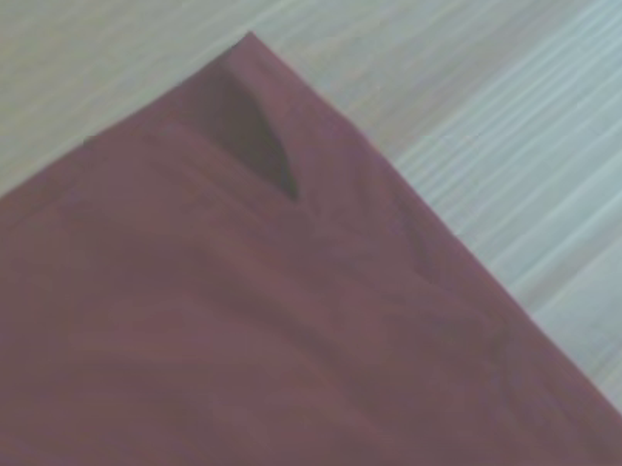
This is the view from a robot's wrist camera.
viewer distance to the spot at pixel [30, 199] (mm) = 191
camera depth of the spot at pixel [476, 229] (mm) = 195
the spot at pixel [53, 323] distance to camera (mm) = 185
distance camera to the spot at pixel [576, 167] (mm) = 200
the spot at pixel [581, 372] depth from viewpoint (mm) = 188
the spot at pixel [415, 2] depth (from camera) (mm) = 206
